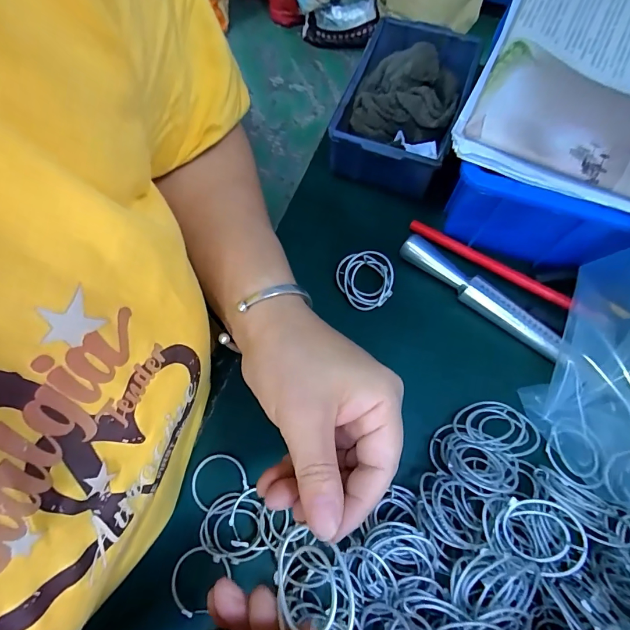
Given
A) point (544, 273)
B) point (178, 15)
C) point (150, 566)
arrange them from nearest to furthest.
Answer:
1. point (178, 15)
2. point (150, 566)
3. point (544, 273)

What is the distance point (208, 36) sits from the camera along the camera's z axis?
20.8 centimetres

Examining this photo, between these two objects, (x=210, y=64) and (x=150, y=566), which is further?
(x=150, y=566)

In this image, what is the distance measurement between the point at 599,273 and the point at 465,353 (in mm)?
110

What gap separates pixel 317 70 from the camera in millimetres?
1403

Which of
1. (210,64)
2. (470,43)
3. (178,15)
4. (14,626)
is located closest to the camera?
(14,626)

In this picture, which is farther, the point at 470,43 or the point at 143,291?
the point at 470,43

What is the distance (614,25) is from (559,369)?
240 millimetres

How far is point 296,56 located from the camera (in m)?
1.456

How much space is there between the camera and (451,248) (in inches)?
12.91

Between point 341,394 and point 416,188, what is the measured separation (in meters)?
0.224

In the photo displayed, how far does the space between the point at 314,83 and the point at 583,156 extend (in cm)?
133.2

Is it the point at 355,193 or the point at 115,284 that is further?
the point at 355,193

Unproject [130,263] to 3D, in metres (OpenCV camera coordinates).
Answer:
(-0.072, -0.020, 0.147)

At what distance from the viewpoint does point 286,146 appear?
1316mm

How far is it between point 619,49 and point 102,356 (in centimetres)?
37.2

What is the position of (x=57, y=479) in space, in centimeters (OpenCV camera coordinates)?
(-10.3, 6.6, 14.6)

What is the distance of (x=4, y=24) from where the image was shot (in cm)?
10.4

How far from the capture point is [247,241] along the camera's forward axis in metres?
0.220

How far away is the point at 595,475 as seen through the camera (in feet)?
0.898

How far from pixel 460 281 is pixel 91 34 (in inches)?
10.73

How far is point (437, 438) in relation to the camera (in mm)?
279

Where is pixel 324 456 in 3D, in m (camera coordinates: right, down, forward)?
(0.004, 0.064, 0.169)
